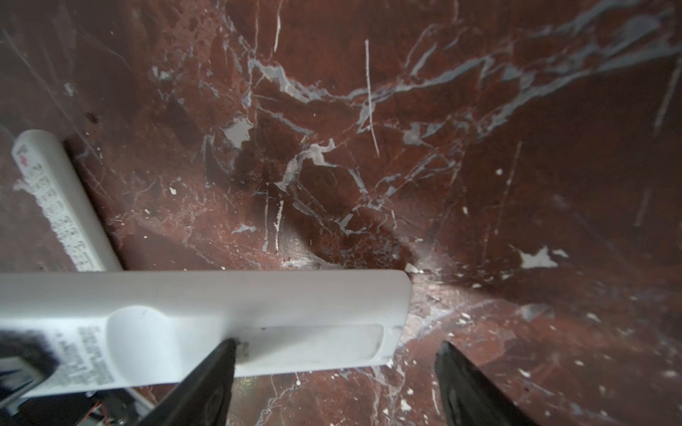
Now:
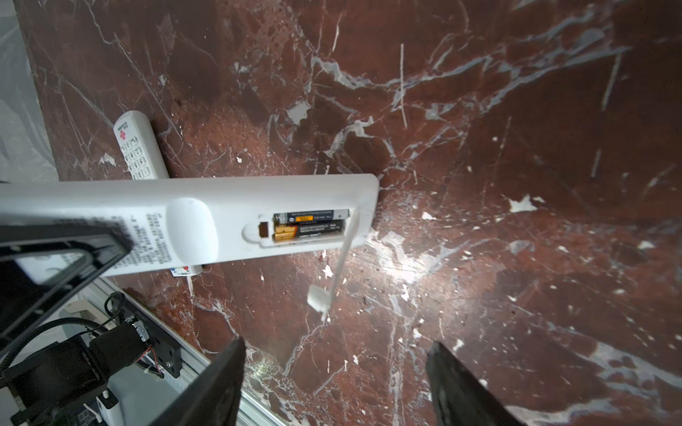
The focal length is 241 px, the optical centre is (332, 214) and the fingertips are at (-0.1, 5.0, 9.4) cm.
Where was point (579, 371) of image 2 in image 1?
out of view
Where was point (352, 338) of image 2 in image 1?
[328, 405]
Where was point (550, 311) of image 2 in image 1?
[575, 391]
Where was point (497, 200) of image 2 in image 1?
[503, 251]
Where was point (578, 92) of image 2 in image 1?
[619, 109]
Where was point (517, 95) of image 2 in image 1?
[530, 112]
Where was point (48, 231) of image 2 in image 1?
out of view
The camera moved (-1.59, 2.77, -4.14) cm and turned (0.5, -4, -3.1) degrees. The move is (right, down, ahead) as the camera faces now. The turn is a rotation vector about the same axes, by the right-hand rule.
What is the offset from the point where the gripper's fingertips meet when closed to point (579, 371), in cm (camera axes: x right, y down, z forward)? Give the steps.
In image 1: out of view, so can't triangulate
Depth by eye ≈ 14.0 cm
Right of the camera ≈ 14.5 cm
Down from the camera ≈ 8.6 cm
Offset = (right, down, depth) - fingertips = (14.5, 8.6, 14.0) - (-0.1, 5.0, 9.4) = (14.6, 3.6, 4.6) cm
If I closed now, would that point be between the fingertips? no
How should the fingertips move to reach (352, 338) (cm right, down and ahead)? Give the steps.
In image 1: (328, 405)
Lens distortion: small
With the camera's turn undone = (328, 405) rotated by (-0.5, 4, 3.1) degrees = (334, 408)
Parallax in y = 408 - 338 = 70 px
Pixels from centre = 408 - 214 = 194 px
Depth = (focal length × move down - pixels from centre × move ahead) / parallax = (241 × 2.77 - 194 × (-4.14)) / 70 = (667.57 - (-803.16)) / 70 = 1470.73 / 70 = 21.0 cm
Right of the camera ≈ 1.8 cm
Down from the camera ≈ 10.1 cm
Offset = (right, down, depth) - fingertips = (1.8, 10.1, 21.0) - (-0.1, 5.0, 9.4) = (1.9, 5.1, 11.6) cm
If I closed now, would that point be between the fingertips? no
